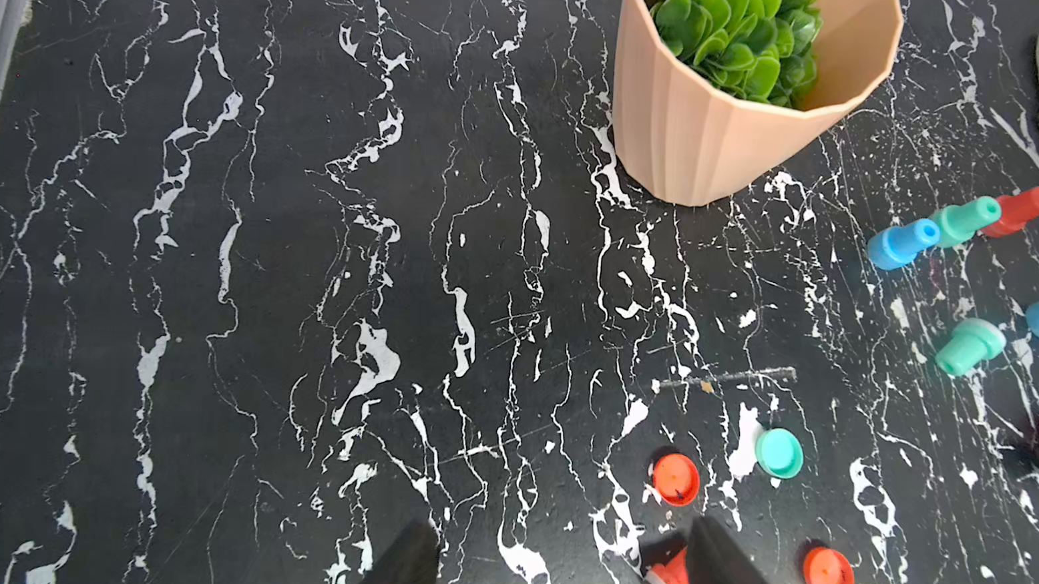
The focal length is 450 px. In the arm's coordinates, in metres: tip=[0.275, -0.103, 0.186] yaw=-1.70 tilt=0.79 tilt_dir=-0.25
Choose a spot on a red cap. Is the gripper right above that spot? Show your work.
Red cap: pixel (676, 480)
Where the gripper would land: (531, 480)
Offset right in the image: about 0.085 m
Offset up in the image: about -0.001 m
Image right, in the arm's axes = (cos(yaw), sin(yaw)) = (cos(-1.70), sin(-1.70)) = (-0.129, -0.992)
Image up, in the arm's axes = (-sin(yaw), cos(yaw)) = (0.992, -0.129)
Move = offset right * image right + offset up * image up = 0.085 * (-0.129, -0.992) + (-0.001) * (0.992, -0.129) = (-0.012, -0.084) m
New position = tip + move = (0.275, -0.103) + (-0.012, -0.084) = (0.263, -0.187) m
Length of the move = sqrt((-0.012)^2 + (-0.084)^2) = 0.085 m
Lined up (within 0.02 m)? 0.085 >= 0.02, so no
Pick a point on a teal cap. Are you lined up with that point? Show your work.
Teal cap: pixel (778, 453)
Where the gripper would land: (531, 480)
Offset right in the image: about 0.150 m
Offset up in the image: about 0.012 m
Image right, in the arm's axes = (cos(yaw), sin(yaw)) = (cos(-1.70), sin(-1.70)) = (-0.129, -0.992)
Image up, in the arm's axes = (-sin(yaw), cos(yaw)) = (0.992, -0.129)
Move = offset right * image right + offset up * image up = 0.150 * (-0.129, -0.992) + 0.012 * (0.992, -0.129) = (-0.007, -0.150) m
New position = tip + move = (0.275, -0.103) + (-0.007, -0.150) = (0.268, -0.253) m
Length of the move = sqrt((-0.007)^2 + (-0.150)^2) = 0.150 m
Lined up (within 0.02 m)? 0.150 >= 0.02, so no
